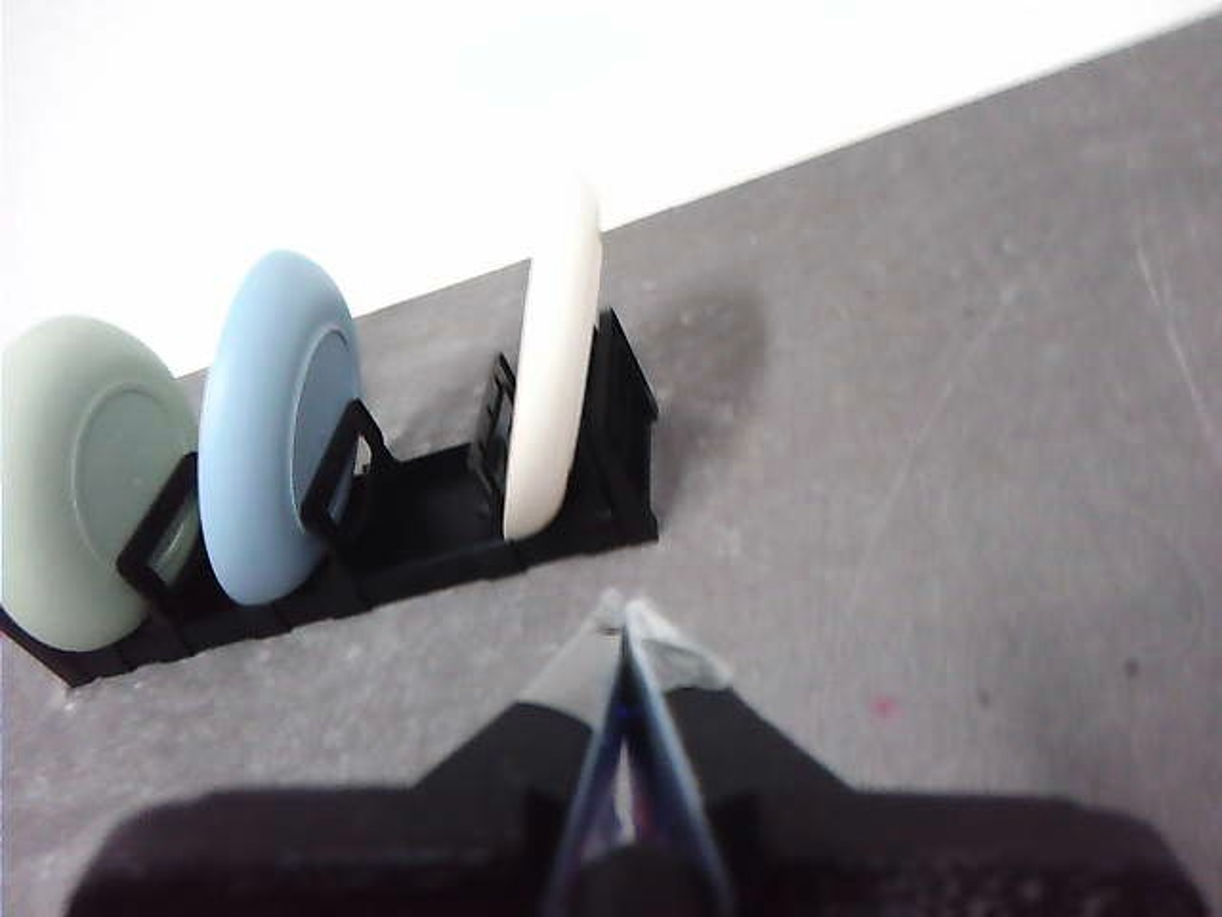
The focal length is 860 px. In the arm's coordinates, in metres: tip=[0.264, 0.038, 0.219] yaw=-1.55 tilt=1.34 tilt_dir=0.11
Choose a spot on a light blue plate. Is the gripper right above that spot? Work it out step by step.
Light blue plate: pixel (287, 373)
Going straight down, the gripper lands: below the image
Offset right in the image ≈ -0.193 m
Offset up in the image ≈ 0.273 m
Image right, in the arm's axes = (cos(yaw), sin(yaw)) = (cos(-1.55), sin(-1.55)) = (0.021, -1.000)
Image up, in the arm's axes = (-sin(yaw), cos(yaw)) = (1.000, 0.021)
Move = offset right × image right + offset up × image up = -0.193 × (0.021, -1.000) + 0.273 × (1.000, 0.021) = (0.269, 0.199) m
New position = tip + move = (0.264, 0.038) + (0.269, 0.199) = (0.533, 0.237) m
Distance to move = √(0.269² + 0.199²) = 0.335 m
Lined up (within 0.02 m)? 0.335 ≥ 0.02, so no
